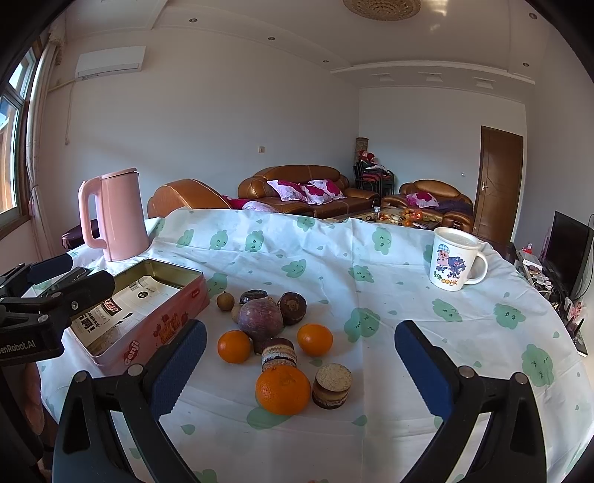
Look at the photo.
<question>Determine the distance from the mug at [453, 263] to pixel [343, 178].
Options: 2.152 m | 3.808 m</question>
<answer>3.808 m</answer>
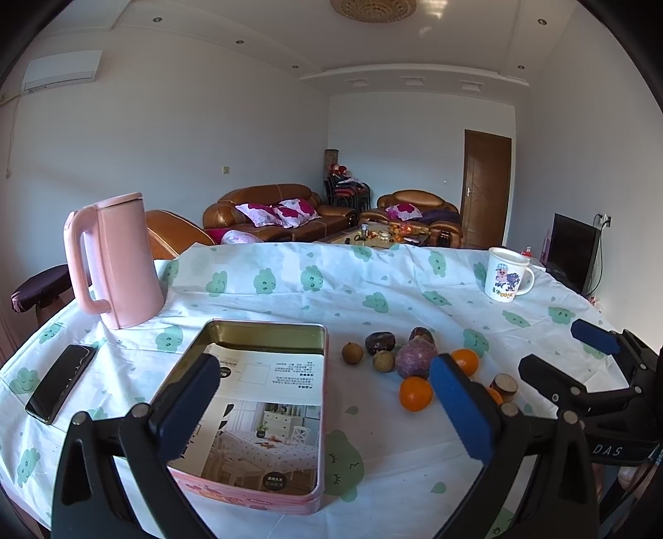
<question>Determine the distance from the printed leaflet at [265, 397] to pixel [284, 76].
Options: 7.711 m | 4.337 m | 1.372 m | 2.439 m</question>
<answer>4.337 m</answer>
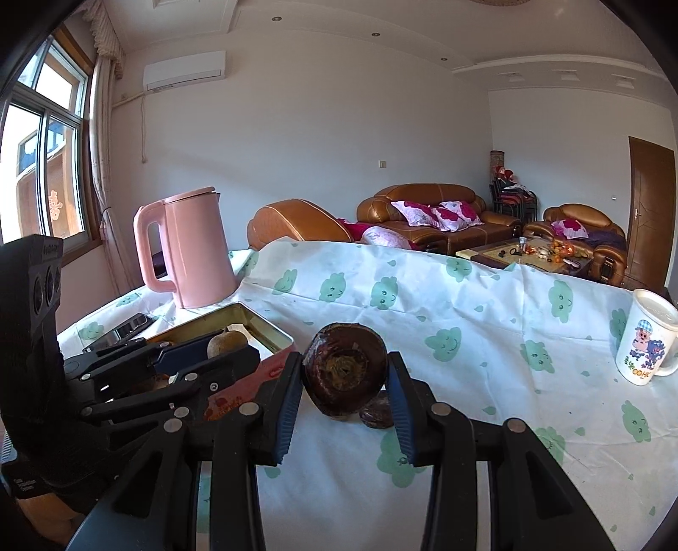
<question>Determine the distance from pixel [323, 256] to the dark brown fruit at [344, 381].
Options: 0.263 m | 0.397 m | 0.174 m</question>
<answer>0.397 m</answer>
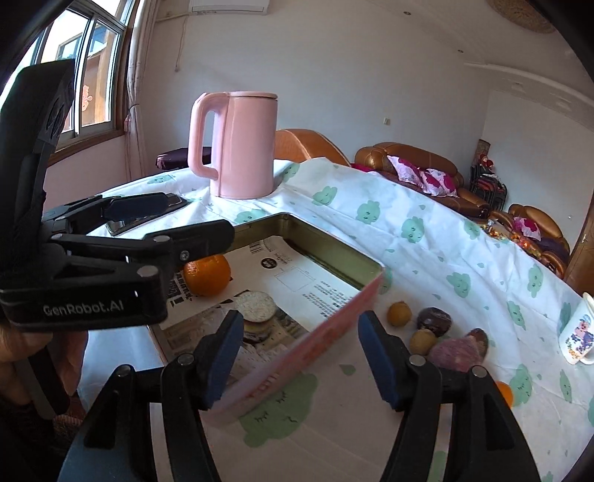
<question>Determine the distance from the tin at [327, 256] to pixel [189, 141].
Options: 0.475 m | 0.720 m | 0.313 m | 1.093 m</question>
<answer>0.313 m</answer>
